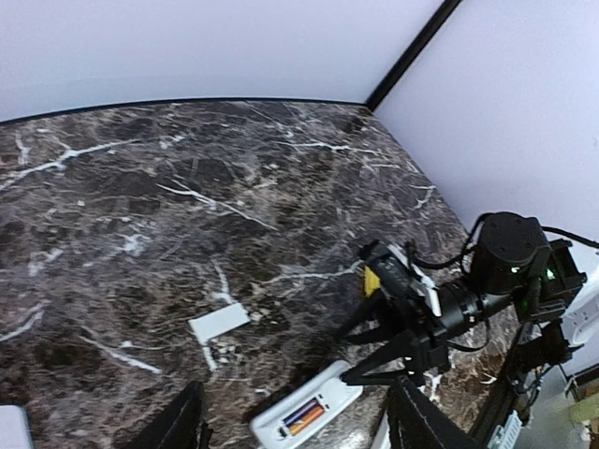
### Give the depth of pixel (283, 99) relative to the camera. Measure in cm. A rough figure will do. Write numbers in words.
Sixty-six centimetres

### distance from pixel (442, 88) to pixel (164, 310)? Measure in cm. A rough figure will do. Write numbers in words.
Eighty-three centimetres

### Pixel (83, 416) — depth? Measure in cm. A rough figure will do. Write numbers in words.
Twenty-one centimetres

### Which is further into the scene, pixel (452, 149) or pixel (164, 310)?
Pixel (452, 149)

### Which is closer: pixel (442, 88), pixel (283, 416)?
Pixel (283, 416)

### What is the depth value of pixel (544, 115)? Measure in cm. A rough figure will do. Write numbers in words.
Fifty-six centimetres

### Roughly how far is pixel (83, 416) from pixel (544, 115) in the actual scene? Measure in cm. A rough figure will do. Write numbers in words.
Ninety-six centimetres

